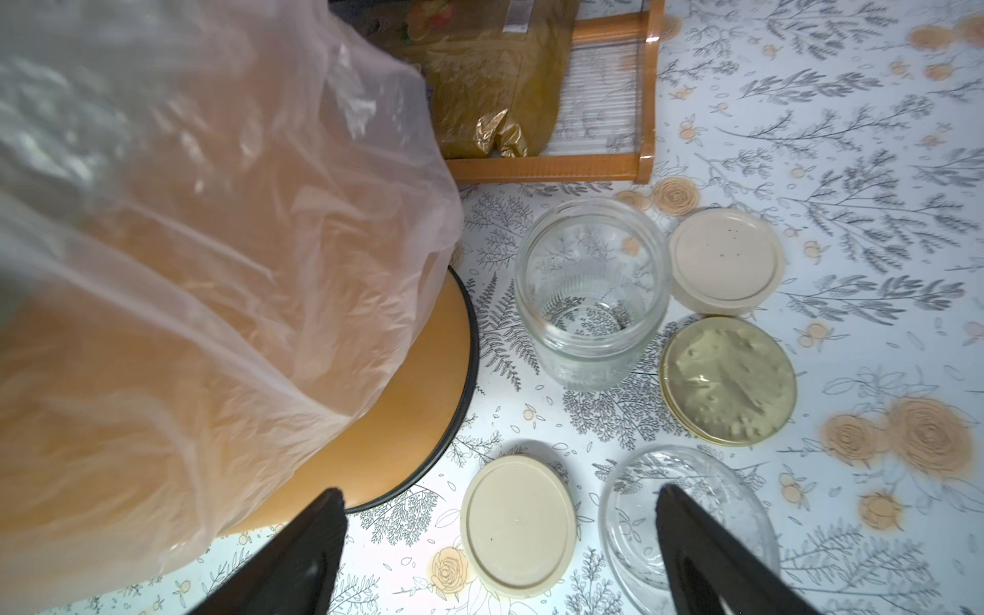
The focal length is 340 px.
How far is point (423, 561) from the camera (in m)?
0.252
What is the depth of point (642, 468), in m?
0.243
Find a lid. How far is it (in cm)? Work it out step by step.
Location: (517, 509)
Opposite edges: (461, 533), (574, 520)
Apparent span = √((574 − 461)² + (533 − 520)²) = 114 px
Real span ≈ 7.8 cm
Distance = focal length × real span ÷ apparent span = 340 × 7.8 ÷ 114 = 23.3 cm
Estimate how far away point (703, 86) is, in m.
0.338
